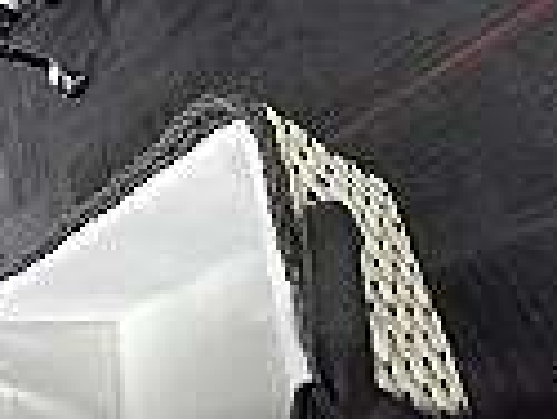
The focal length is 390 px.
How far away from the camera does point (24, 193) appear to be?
1.24 m

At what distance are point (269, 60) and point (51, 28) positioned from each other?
34.56 inches

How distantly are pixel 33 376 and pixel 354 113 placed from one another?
536 millimetres

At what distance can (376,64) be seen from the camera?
0.59 m

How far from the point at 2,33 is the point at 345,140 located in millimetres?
803

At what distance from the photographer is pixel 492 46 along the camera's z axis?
499mm

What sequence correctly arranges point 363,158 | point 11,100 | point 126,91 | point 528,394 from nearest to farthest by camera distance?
point 528,394, point 363,158, point 126,91, point 11,100

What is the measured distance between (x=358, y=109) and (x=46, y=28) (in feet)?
3.63

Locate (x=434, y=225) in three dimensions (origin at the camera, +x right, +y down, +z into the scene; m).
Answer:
(0.213, 0.021, 0.532)

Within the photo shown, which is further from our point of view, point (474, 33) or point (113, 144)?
point (113, 144)

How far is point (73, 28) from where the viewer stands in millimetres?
1106

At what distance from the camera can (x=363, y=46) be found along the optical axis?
1.965ft

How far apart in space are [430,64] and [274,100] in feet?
0.87

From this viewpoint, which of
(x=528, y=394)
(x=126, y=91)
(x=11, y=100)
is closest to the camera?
(x=528, y=394)

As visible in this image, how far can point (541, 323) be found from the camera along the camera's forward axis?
459 mm

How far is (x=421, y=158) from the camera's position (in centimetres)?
54.6

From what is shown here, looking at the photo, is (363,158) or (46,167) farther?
(46,167)

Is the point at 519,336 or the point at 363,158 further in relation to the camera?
the point at 363,158

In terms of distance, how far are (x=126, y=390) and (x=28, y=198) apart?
1015mm

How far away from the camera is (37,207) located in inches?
46.72

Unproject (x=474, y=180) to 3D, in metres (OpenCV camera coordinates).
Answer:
(0.254, -0.038, 0.506)

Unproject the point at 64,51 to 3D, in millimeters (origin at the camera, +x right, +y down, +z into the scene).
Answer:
(-624, -462, 1129)

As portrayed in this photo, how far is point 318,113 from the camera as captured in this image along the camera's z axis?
640 millimetres
